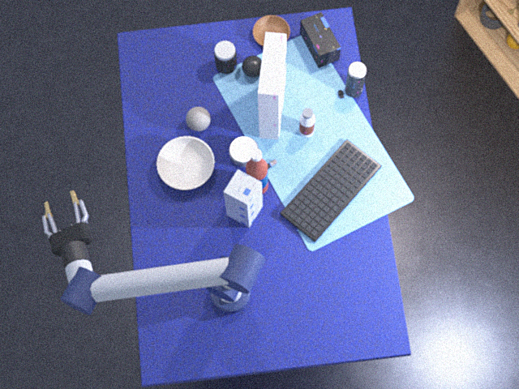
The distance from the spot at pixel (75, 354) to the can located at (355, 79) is 1.44 m.
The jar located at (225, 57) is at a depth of 2.69 m.
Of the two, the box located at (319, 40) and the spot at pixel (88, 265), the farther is the box located at (319, 40).
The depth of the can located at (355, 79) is 2.63 m.
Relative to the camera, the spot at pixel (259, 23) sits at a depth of 2.82 m.
